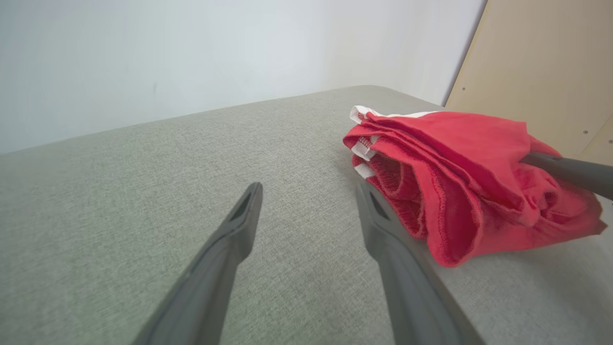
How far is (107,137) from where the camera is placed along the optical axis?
24.6cm

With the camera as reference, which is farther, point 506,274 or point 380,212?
point 506,274

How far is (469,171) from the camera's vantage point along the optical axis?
0.483 ft

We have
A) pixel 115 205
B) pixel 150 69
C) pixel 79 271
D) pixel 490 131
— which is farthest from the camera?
pixel 150 69

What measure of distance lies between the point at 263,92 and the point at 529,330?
586 mm

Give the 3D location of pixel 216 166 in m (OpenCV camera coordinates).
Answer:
(-0.084, -0.015, 0.213)

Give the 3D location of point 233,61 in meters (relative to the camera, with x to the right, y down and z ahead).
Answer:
(-0.157, -0.260, 0.490)

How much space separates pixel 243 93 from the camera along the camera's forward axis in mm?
537

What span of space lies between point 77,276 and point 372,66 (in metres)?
0.821

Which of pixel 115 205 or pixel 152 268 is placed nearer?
pixel 152 268

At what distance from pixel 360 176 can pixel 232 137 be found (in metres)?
0.148

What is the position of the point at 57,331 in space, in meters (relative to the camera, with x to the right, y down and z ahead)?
(-0.117, 0.070, 0.099)

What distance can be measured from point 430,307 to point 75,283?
0.551ft

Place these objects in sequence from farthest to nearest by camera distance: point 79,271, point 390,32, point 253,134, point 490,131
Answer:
point 390,32
point 253,134
point 490,131
point 79,271

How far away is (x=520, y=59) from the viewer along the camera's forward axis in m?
0.772

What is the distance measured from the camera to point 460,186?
14.6 cm

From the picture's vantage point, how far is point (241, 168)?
0.214m

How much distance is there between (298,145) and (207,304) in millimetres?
212

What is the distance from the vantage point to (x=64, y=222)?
0.146 meters

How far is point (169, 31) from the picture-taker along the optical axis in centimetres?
39.9

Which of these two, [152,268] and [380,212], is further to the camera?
[152,268]

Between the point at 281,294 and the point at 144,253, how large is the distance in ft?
0.282

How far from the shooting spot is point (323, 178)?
0.708ft
